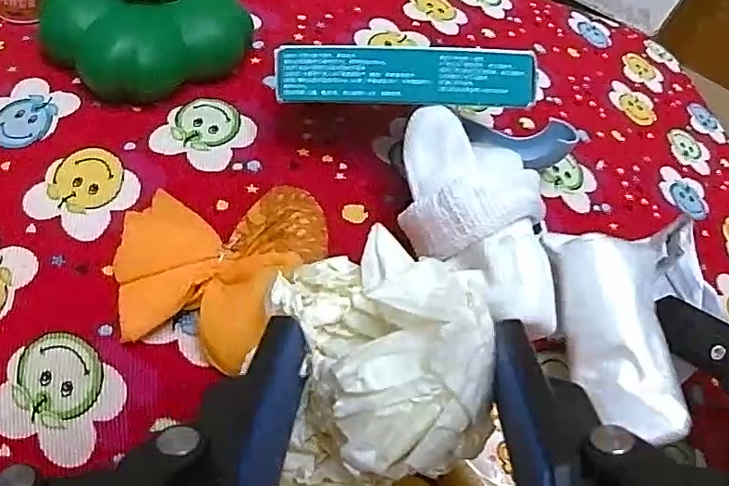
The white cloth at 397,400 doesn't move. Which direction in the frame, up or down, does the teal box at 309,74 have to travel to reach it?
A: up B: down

B

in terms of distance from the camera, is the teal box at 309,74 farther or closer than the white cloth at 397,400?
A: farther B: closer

A

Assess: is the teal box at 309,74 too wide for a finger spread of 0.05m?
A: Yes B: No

B

